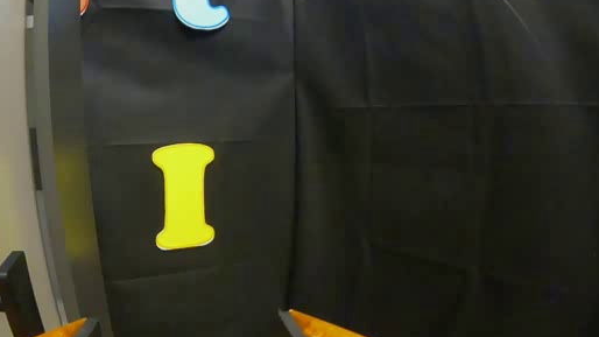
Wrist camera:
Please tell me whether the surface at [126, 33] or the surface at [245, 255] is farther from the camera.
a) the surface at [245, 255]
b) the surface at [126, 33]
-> a)
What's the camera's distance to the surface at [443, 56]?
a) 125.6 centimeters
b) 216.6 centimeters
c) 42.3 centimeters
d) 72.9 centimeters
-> d)
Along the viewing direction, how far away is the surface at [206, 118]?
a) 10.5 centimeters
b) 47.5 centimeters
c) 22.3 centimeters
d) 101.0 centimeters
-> d)
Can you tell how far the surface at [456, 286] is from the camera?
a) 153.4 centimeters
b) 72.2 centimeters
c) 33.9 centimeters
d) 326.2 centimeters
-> b)
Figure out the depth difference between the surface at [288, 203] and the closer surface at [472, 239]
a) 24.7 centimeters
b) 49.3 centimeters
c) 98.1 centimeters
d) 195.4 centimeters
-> b)
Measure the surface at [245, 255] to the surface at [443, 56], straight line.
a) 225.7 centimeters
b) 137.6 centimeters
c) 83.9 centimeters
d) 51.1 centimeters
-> c)
